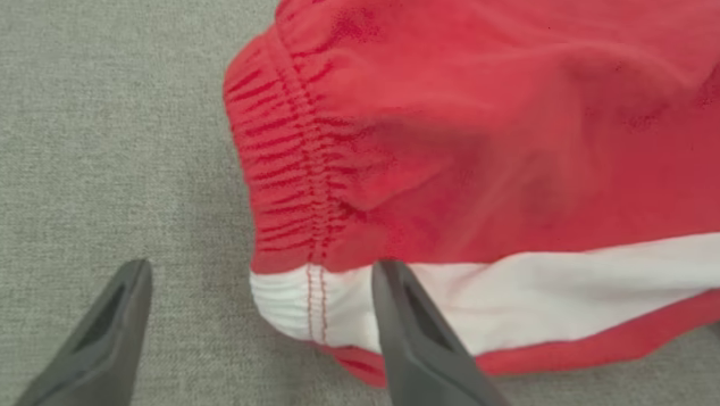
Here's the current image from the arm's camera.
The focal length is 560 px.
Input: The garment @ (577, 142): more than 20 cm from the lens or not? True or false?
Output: false
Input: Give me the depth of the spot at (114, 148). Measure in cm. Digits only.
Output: 17.3
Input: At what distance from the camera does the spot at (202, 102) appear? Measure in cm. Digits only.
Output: 19.7
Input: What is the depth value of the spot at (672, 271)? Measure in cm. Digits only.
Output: 16.5
